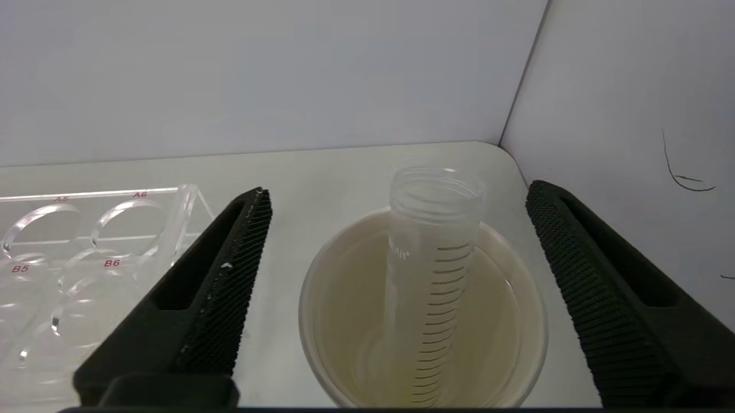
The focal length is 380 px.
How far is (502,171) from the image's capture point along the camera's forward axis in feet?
0.918

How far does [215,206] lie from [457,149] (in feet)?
0.612

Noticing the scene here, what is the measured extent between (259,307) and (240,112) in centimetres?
13.7

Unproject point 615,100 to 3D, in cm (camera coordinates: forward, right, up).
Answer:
(17.3, 11.4, 5.2)

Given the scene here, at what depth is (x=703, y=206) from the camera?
13.4 cm

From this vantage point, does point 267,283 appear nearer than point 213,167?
Yes

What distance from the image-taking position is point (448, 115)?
278mm

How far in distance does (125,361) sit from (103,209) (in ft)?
0.447

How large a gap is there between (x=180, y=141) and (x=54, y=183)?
0.098 meters

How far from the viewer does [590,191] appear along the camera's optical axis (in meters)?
0.196

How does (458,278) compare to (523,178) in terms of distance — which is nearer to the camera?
(458,278)

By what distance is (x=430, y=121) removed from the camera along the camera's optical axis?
28.2 cm

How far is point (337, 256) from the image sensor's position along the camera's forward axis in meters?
0.133

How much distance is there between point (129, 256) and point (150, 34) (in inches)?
5.34

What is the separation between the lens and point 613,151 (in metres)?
0.177

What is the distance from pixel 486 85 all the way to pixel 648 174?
131mm

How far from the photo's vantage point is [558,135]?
0.222m

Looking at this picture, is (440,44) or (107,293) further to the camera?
(440,44)

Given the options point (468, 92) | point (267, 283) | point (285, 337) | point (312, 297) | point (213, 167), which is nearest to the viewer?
point (312, 297)

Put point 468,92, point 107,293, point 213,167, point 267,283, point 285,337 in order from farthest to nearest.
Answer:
point 213,167 → point 468,92 → point 267,283 → point 285,337 → point 107,293

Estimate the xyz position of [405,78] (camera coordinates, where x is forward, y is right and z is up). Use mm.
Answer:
(252, 24, 90)

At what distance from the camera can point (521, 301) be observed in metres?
0.120

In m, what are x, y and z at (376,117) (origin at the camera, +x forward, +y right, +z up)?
(0.276, 0.005, 0.069)
